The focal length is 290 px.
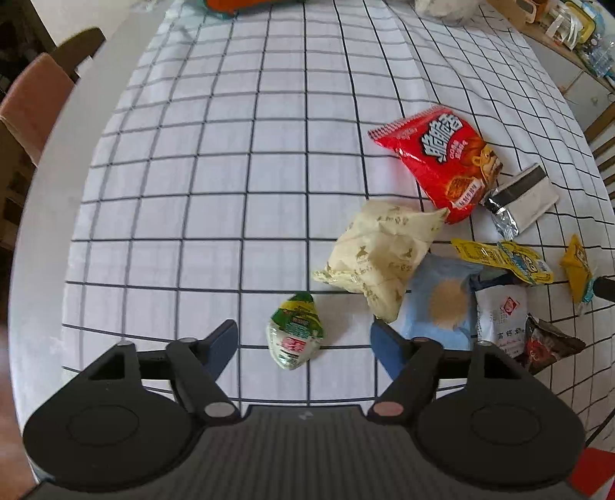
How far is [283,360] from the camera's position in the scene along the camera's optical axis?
17.6 cm

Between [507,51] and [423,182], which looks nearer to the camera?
[423,182]

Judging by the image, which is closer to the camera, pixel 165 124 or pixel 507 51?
pixel 165 124

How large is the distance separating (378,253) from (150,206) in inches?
7.17

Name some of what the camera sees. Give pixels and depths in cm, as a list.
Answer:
- red bag (441,159): 20.1 cm
- cream bag (379,252): 15.5 cm
- pale blue packet (441,303): 18.2 cm

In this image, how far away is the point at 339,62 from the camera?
26.3cm

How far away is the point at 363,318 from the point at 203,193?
0.154m

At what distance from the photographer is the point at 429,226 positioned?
15.7cm

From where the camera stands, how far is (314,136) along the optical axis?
0.233 m

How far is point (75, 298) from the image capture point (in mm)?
189

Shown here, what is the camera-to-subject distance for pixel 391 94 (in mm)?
252

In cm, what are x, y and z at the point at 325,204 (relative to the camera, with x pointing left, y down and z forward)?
(-1.6, -3.9, 21.7)

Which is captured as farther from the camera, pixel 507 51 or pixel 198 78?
pixel 507 51

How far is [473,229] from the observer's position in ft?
0.710

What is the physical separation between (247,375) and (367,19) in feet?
1.469

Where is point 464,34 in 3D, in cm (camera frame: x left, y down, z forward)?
(-26.6, -36.6, 31.1)

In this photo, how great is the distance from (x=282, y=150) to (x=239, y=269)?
0.104 metres

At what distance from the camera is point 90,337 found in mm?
182
